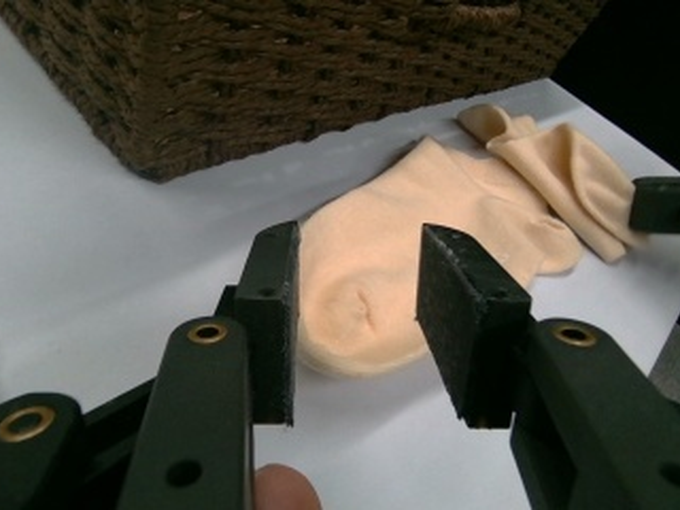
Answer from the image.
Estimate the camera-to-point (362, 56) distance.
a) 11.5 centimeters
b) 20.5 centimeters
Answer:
b
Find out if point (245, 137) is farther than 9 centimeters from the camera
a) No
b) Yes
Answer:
b
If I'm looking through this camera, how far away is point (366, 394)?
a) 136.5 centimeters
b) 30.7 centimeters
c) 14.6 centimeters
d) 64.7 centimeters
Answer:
c
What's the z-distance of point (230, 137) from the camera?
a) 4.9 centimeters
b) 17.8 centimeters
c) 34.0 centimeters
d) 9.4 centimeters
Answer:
b
